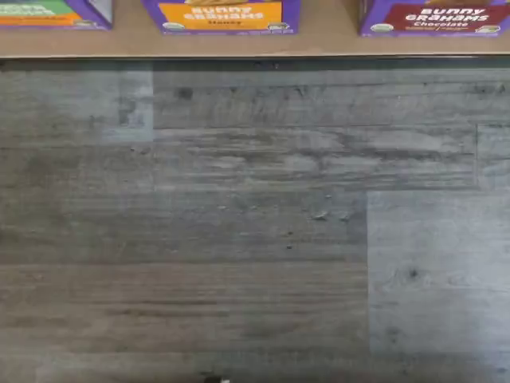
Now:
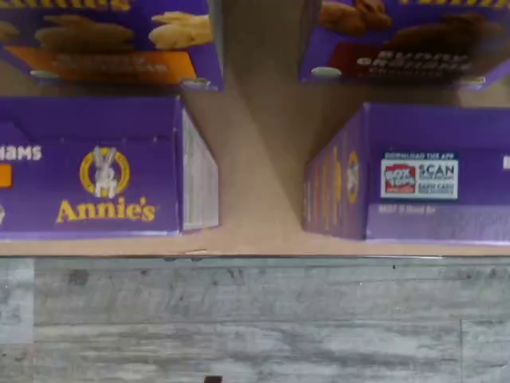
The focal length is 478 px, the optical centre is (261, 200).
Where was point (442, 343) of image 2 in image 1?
[462, 141]
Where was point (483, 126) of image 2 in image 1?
out of view
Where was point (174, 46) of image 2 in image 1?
out of view
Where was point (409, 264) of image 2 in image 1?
[436, 81]
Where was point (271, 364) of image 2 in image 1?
[329, 157]
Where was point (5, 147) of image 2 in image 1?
out of view
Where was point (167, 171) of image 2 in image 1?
out of view
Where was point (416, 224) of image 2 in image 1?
out of view
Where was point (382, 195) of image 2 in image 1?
out of view
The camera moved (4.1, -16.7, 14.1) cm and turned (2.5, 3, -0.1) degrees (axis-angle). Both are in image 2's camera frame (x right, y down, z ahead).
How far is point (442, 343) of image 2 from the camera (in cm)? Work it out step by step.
In image 1: (462, 141)
Lens distortion: small
Without the rotation = (462, 141) rotated by (-2.5, -3, 0.1) degrees = (432, 163)
Disparity in y = 163 − 343 = -180 px
Pixels from centre = 163 − 200 = -37 px
Depth = (focal length × move down − pixels from centre × move ahead) / disparity = (478 × (-16.7) − (-37) × 14.1) / (-180) = (-7982.6 − (-521.7)) / (-180) = -7460.9 / (-180) = 41.4 cm
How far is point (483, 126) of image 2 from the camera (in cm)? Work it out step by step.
In image 1: out of view, so can't triangulate
Depth ≈ 15.9 cm
